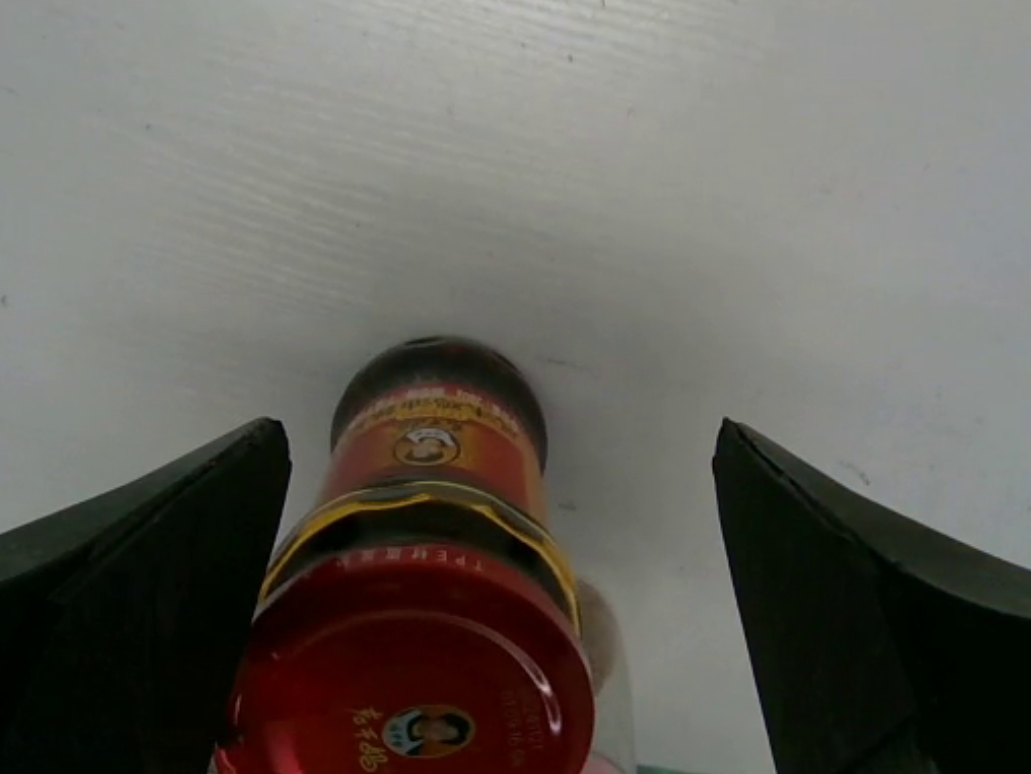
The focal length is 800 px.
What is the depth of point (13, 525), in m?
0.263
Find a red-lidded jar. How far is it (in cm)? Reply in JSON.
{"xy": [415, 689], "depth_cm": 13.2}
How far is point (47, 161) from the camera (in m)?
0.228
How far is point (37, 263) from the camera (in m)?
0.236
